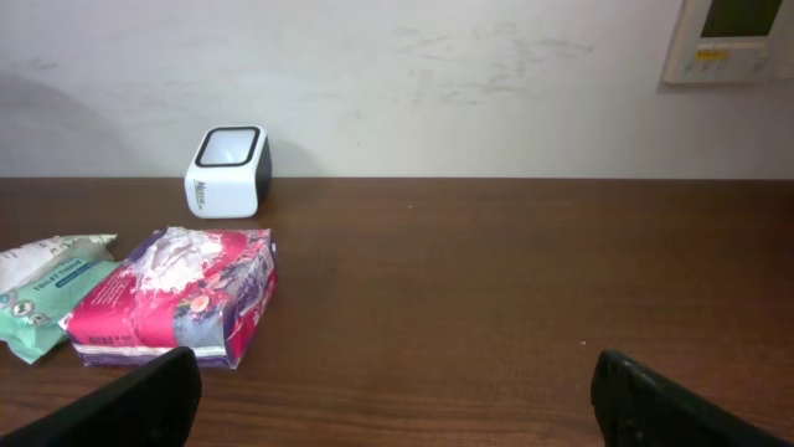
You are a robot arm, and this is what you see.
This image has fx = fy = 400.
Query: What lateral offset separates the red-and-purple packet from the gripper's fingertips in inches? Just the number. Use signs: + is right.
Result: -6.1
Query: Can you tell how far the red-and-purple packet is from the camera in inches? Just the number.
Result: 11.7
